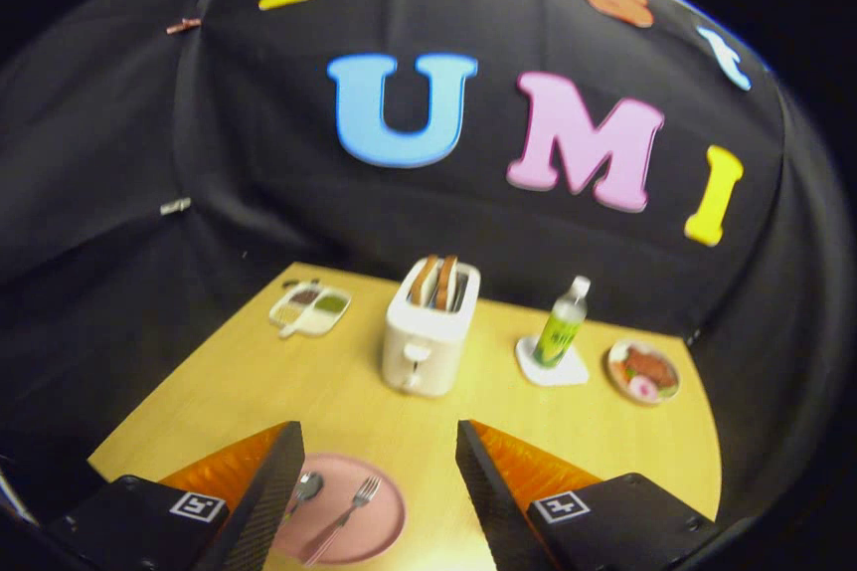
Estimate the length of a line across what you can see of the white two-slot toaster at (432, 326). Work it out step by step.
Actual size ≈ 12.3 cm
Endpoints: (385, 314), (467, 336)
Size in the image = √((467 - 385)² + (336 - 314)²) = 85 px
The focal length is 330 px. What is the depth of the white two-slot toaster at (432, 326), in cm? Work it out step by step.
Distance from the camera = focal length × actual size / size in the image = 330 × 12.3 / 85 = 47.8 cm
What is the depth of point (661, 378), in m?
0.465
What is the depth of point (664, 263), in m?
0.617
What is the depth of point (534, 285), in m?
0.776
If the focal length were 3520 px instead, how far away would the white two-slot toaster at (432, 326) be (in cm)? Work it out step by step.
Distance from the camera = focal length × actual size / size in the image = 3520 × 12.3 / 85 = 509.4 cm
